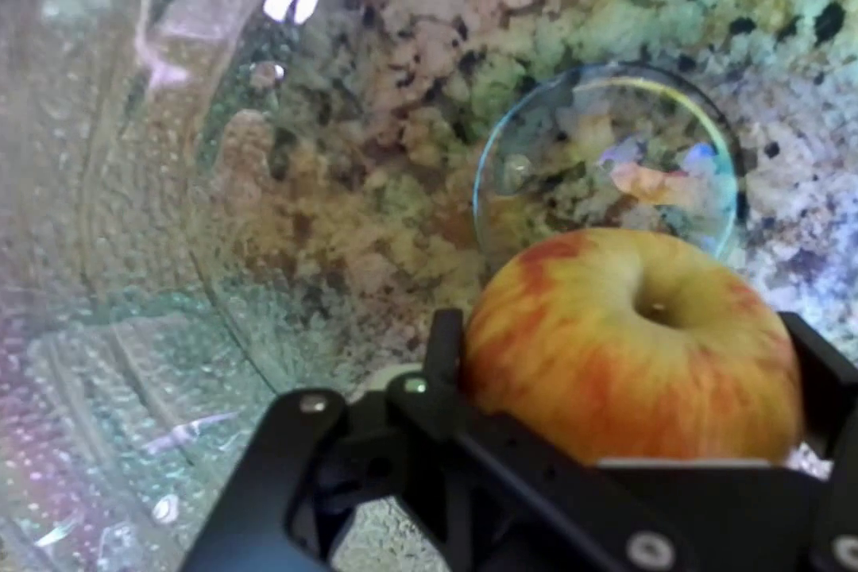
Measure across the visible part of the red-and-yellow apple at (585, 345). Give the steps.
True size: about 7.3 cm
Edges: (467, 345), (792, 346)
Apparent size = sqrt((792 - 467)^2 + (346 - 345)^2) = 325 px
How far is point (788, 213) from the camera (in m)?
0.197
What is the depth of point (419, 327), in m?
0.212
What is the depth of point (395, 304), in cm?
20.9
